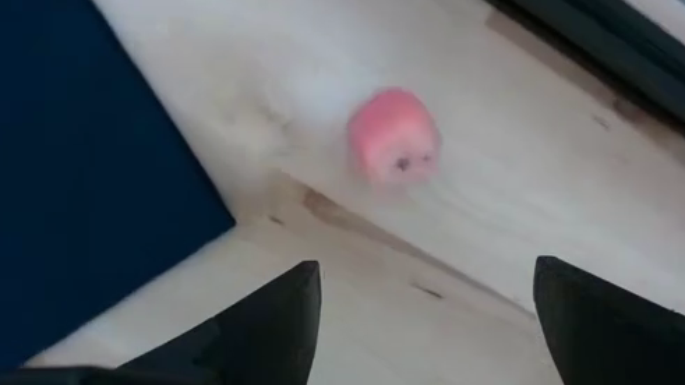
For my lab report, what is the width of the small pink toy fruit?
Close to 2.8 centimetres.
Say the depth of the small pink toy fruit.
I'd estimate 14.4 centimetres.
